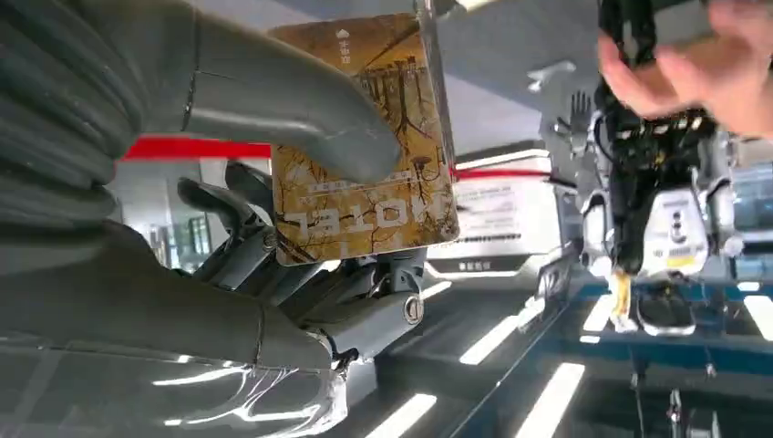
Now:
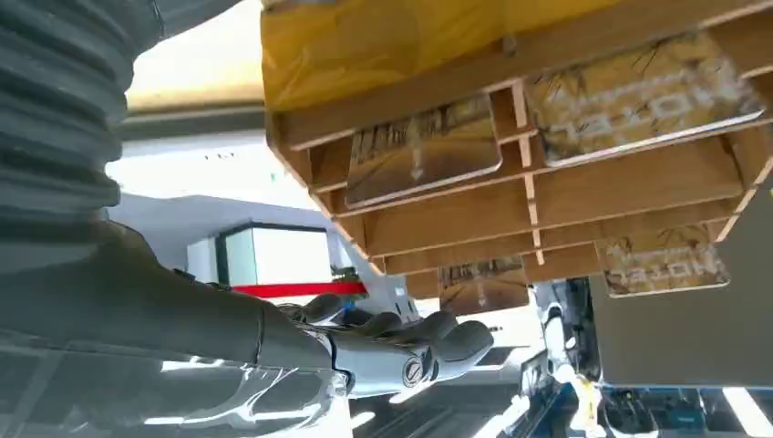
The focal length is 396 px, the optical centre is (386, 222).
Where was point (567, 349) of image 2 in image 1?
[605, 242]
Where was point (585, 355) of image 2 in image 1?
[626, 247]
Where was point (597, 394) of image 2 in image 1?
[630, 290]
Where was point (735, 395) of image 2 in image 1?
[755, 305]
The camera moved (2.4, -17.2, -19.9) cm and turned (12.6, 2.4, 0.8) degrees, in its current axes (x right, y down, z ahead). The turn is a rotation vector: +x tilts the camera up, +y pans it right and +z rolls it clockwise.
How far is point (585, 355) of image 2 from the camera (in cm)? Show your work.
Same point in image 1: (626, 247)
Lens distortion: small
Corrected for the turn = (626, 247) rotated by (-12.6, -2.4, -0.8) degrees = (613, 332)
Disparity in x = 613 - 585 = 28 px
Pixels from centre = 613 - 386 = 227 px
Depth = (focal length × move right - pixels from centre × move ahead) / disparity = (396 × 2.4 - 227 × (-19.9)) / 28 = (950.4 - (-4517.3)) / 28 = 5467.7 / 28 = 195.3 cm
